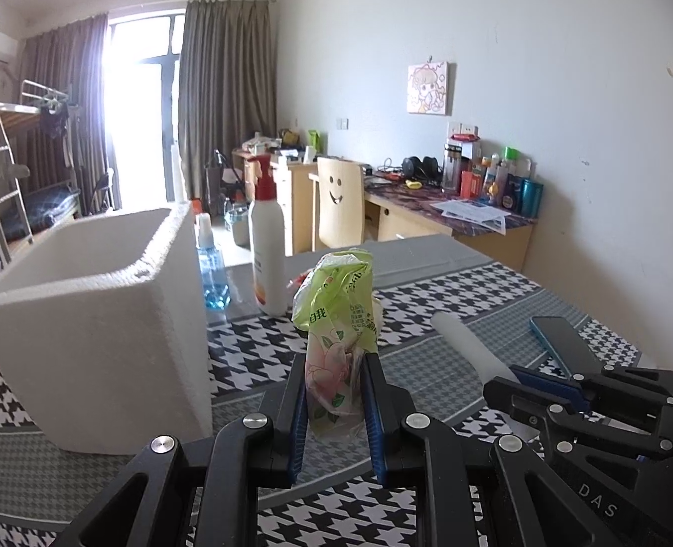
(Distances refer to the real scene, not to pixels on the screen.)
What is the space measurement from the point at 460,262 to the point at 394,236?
1.588 ft

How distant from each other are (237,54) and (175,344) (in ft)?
12.854

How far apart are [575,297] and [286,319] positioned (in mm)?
1154

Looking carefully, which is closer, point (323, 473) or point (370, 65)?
point (323, 473)

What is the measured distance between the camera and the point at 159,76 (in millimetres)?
2624

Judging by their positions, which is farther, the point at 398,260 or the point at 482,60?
the point at 482,60

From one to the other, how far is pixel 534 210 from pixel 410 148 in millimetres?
849

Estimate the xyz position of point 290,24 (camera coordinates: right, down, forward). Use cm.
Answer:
(-50.4, -278.1, 255.7)

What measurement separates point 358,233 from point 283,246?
2.821ft

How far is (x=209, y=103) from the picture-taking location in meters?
2.953

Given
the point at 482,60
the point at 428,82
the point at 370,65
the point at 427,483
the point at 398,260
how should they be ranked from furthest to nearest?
the point at 370,65 > the point at 428,82 > the point at 482,60 > the point at 398,260 > the point at 427,483

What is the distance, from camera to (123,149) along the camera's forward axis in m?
2.764

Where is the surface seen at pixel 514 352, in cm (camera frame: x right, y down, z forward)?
(22.5, 9.8, 33.2)

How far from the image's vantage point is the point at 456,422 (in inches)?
9.60

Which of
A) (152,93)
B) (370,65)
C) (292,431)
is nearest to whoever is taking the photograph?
(292,431)

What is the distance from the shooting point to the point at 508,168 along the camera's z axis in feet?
3.520

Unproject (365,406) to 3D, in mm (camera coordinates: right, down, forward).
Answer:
(10, 45, 98)

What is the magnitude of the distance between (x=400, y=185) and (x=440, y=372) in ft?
3.578

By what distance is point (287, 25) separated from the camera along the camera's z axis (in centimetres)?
261.8

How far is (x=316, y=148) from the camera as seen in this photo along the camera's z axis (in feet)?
8.209

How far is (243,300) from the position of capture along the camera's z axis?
0.417 metres

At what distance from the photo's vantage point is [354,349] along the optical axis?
0.365ft

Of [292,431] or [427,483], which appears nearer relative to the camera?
[427,483]
